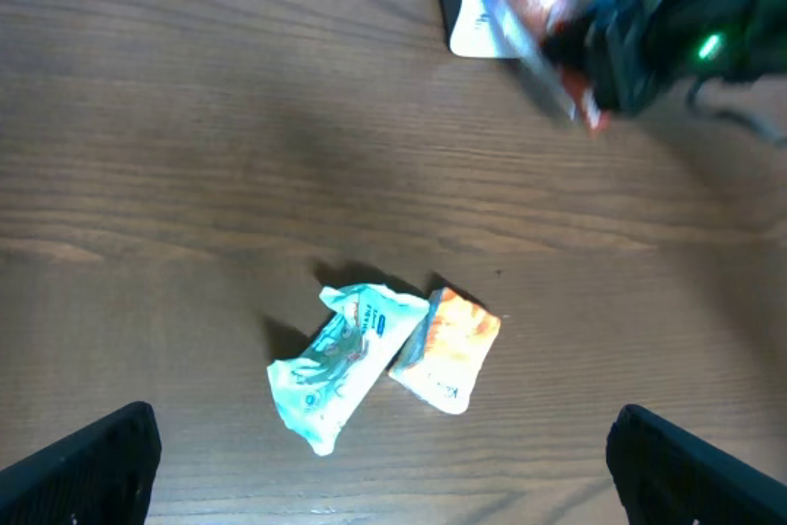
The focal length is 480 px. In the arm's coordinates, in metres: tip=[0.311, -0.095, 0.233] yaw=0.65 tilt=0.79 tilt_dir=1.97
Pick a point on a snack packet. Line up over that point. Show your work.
Snack packet: pixel (321, 381)
Spot straight below the gripper: (300, 416)
Error right in the picture: about 0.012 m
Error up in the picture: about 0.021 m
Picture right, in the arm's axes = (cos(yaw), sin(yaw)) = (cos(0.65), sin(0.65)) = (0.796, 0.605)
Picture up, in the arm's axes = (-sin(yaw), cos(yaw)) = (-0.605, 0.796)
Move = error right * picture right + error up * picture up = 0.012 * (0.796, 0.605) + 0.021 * (-0.605, 0.796) = (-0.003, 0.024) m
Goal = tip + move = (0.311, -0.095) + (-0.003, 0.024) = (0.308, -0.071) m
Length of the move = sqrt((-0.003)^2 + 0.024^2) = 0.024 m
Lined up before moving (within 0.02 m)? 0.024 >= 0.02, so no
